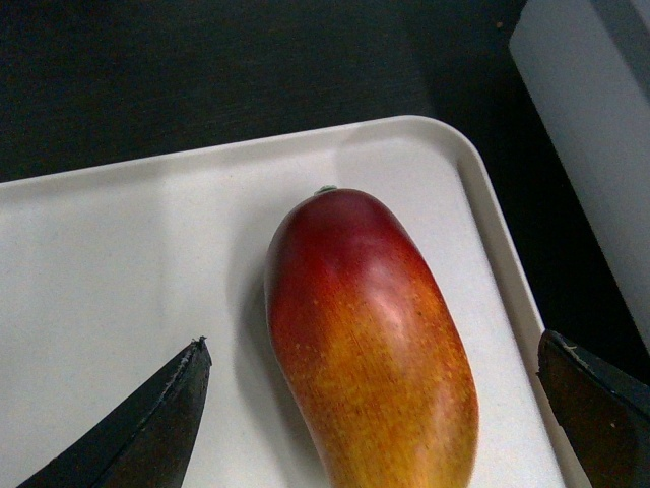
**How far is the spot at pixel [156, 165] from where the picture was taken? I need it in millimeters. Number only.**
192

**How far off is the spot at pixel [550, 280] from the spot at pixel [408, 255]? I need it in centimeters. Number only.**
8.9

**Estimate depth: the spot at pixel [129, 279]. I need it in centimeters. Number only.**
18.1

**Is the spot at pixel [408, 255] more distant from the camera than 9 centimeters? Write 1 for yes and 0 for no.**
1

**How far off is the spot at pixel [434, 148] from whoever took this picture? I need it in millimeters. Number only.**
199

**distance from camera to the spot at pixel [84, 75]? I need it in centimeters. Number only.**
22.5

